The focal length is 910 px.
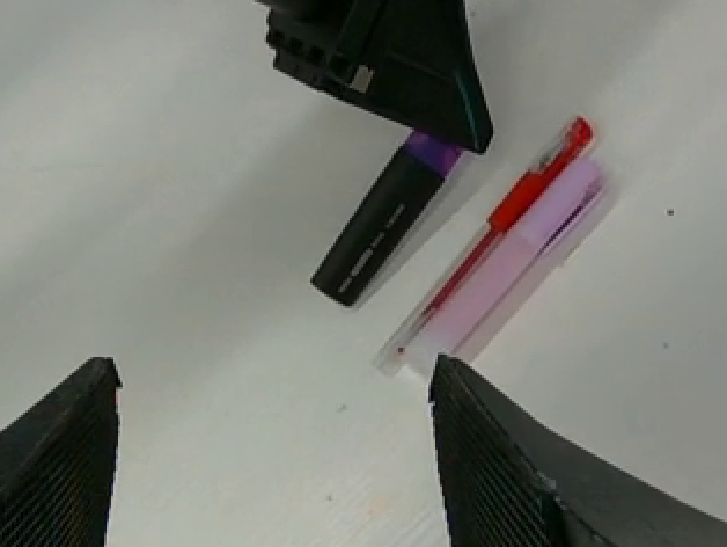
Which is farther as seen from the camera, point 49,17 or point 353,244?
point 49,17

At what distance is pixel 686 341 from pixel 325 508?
16.2 cm

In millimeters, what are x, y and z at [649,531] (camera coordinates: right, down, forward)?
(25, 23, 83)

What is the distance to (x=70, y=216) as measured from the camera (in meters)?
0.493

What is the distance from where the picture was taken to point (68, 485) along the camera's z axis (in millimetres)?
111

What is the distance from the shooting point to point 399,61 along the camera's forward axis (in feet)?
1.194

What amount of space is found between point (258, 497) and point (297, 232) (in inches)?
5.07

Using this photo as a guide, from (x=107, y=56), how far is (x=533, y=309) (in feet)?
0.998

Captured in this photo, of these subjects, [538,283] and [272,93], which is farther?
[272,93]

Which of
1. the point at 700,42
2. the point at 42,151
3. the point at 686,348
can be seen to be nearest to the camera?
the point at 686,348

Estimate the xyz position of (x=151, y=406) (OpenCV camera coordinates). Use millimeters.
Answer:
(-102, 64, 430)

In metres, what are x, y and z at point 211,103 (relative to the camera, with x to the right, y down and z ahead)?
(-0.085, -0.095, 0.496)

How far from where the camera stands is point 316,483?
1.286 feet

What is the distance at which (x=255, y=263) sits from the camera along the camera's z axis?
1.460ft

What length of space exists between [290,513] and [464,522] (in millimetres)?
273

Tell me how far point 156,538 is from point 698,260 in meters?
0.262

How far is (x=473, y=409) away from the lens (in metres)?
0.123

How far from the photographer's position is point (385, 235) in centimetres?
40.9

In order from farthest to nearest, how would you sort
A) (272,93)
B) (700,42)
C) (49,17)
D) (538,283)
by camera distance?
1. (49,17)
2. (272,93)
3. (700,42)
4. (538,283)

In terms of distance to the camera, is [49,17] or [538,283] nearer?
[538,283]

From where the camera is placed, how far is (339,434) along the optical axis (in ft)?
1.305

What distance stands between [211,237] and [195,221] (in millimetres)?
15

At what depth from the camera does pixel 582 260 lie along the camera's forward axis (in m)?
0.399
